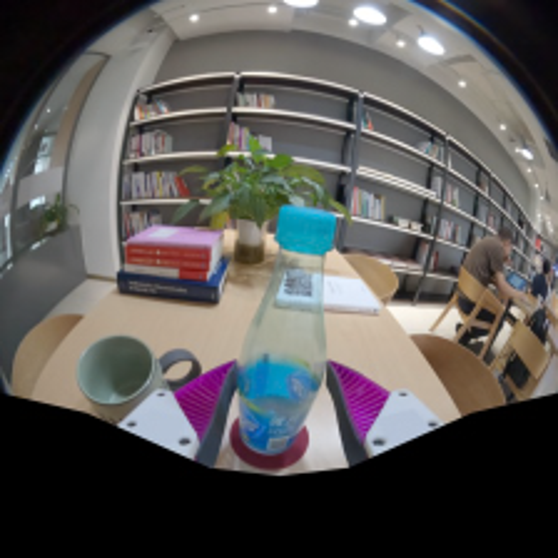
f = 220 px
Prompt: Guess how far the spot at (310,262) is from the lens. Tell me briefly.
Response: That's 0.11 meters.

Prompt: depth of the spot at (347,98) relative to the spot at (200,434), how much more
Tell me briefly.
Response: About 1.41 meters further away.

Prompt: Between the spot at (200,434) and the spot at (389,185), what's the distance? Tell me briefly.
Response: Approximately 2.37 meters.

